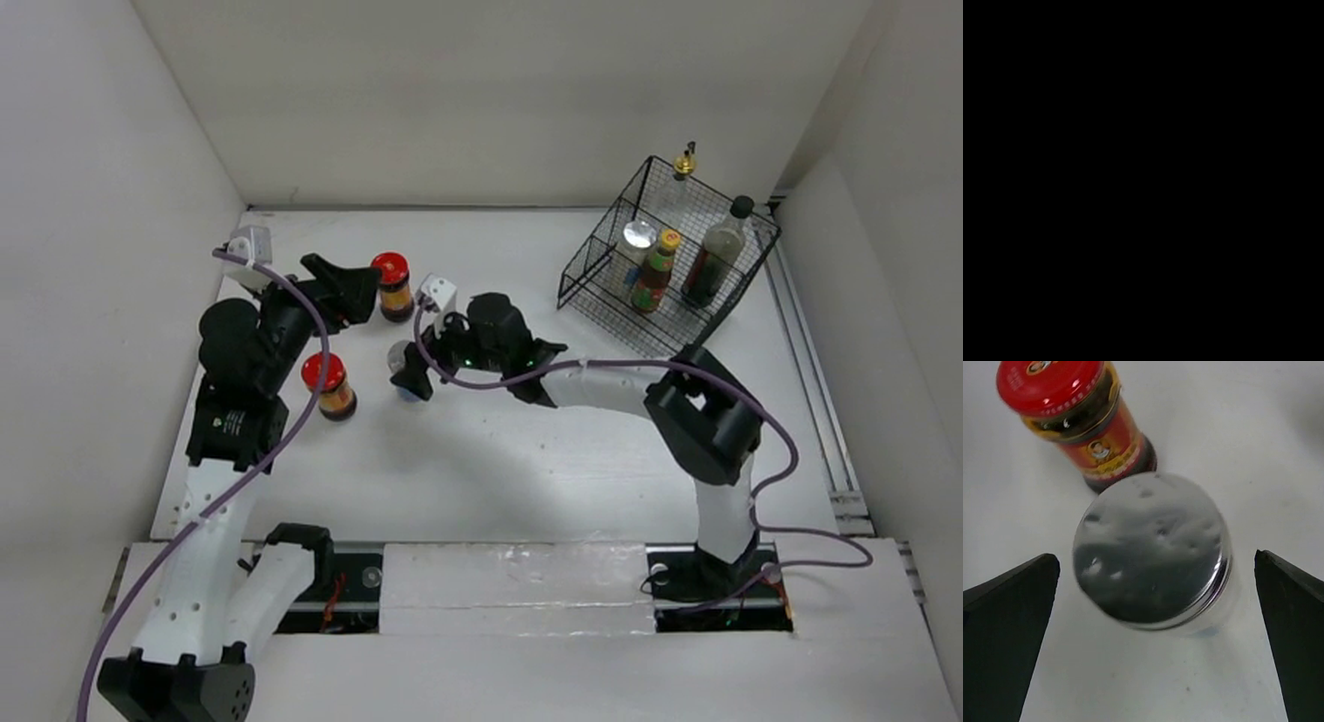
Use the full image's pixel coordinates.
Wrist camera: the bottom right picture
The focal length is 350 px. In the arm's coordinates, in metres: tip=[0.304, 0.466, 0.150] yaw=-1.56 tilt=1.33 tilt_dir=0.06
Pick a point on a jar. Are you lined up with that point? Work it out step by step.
Jar: pixel (1153, 548)
Where the gripper would land, going straight down: (1155, 559)
Offset right in the image ≈ 0.006 m
Offset up in the image ≈ -0.006 m, ignoring height (the point only appears above the landing spot because of the viewpoint)
Image right, in the arm's axes = (cos(yaw), sin(yaw)) = (cos(-1.56), sin(-1.56)) = (0.011, -1.000)
Image up, in the arm's axes = (-sin(yaw), cos(yaw)) = (1.000, 0.011)
Move = offset right × image right + offset up × image up = 0.006 × (0.011, -1.000) + (-0.006) × (1.000, 0.011) = (-0.006, -0.006) m
Target = tip + move = (0.304, 0.466) + (-0.006, -0.006) = (0.298, 0.460) m
Length of the move = √((-0.006)² + (-0.006)²) = 0.008 m
Lined up (within 0.02 m)? 0.008 < 0.02, so yes
